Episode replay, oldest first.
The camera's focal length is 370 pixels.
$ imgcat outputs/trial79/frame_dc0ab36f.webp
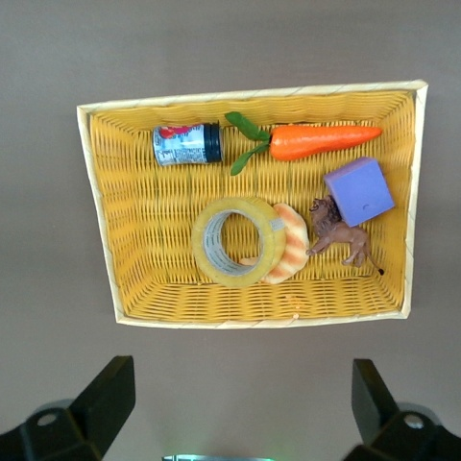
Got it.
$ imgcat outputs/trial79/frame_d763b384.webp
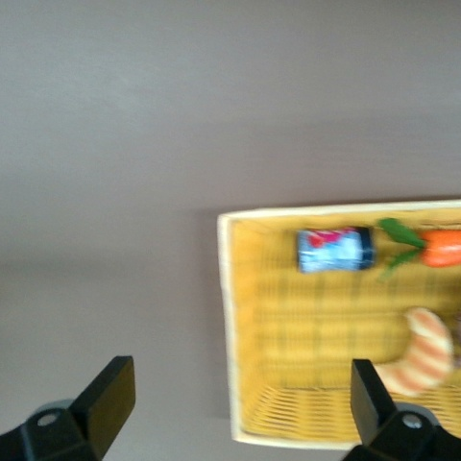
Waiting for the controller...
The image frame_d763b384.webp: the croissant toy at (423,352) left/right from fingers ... 19.3 cm right
